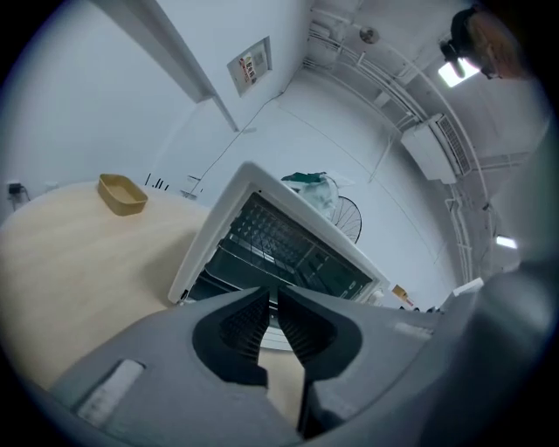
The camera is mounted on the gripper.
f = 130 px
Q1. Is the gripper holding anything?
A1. No, the gripper doesn't appear to be holding anything.

Q2. Who is nearer to the camera, the spot at pixel 362,135 or the spot at pixel 380,259?
A2. The spot at pixel 362,135

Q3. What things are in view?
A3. A yellowish container, a white box-shaped appliance with a dark interior, a round wire fan-like object, pipes, ceiling lights and a gripper are in view.

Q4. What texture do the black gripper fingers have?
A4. Ridged, with parallel grooves

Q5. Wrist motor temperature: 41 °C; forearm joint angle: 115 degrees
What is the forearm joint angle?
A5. The forearm joint angle is 115 degrees.

Q6. Identify whichever of the spot at pixel 294,252 and the spot at pixel 213,130 lies farther from the camera.
A6. The spot at pixel 213,130

Q7. What's the distance from my viewpoint to the spot at pixel 181,262? Roughly is fine. Spell it out.
A7. Twenty-seven centimetres

Q8. Depth estimate for the point seen at 284,240, please. Roughly is fine. Spell it out.
A8. Forty-five centimetres

